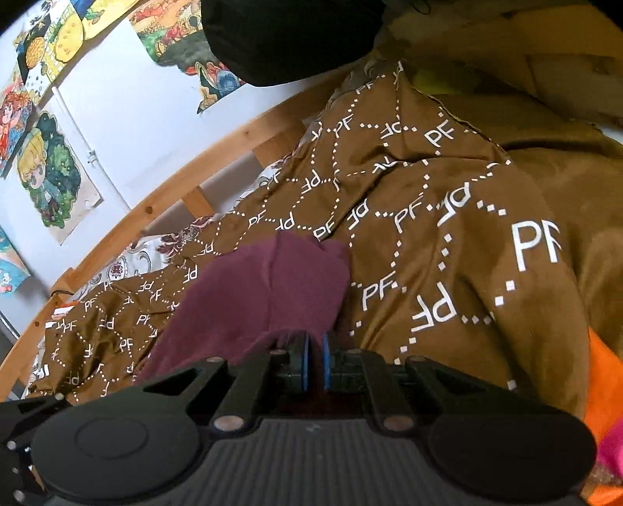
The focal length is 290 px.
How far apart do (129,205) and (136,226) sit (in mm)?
91

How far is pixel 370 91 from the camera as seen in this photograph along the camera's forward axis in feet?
1.012

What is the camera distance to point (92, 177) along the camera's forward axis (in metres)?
0.561

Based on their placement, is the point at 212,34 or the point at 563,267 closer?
the point at 563,267

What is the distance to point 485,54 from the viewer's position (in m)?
0.243

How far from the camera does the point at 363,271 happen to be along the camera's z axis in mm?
255

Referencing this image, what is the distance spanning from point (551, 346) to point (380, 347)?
11.4 cm

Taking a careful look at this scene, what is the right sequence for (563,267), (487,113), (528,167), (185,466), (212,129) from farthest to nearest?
(212,129) > (487,113) > (528,167) > (563,267) > (185,466)

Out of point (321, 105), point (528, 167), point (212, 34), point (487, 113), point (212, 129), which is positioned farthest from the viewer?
point (212, 129)

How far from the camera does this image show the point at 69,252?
64.4cm

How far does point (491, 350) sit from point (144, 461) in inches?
6.20

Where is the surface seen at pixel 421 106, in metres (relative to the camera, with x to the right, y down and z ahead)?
(0.112, -0.174, 0.253)

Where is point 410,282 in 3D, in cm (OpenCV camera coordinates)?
(6.5, 0.8, 19.1)

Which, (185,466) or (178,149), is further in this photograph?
(178,149)

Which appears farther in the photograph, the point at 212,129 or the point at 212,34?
the point at 212,129

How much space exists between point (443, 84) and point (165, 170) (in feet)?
2.001

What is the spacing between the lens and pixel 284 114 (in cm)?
51.2

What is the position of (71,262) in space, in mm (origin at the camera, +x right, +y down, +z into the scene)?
(-762, -28, 660)

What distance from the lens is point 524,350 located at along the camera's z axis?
97 millimetres

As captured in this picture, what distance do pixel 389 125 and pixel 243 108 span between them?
1.339 ft

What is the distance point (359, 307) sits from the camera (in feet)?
0.741

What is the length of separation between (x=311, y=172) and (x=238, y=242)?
0.146 meters

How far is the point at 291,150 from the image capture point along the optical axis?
0.552m
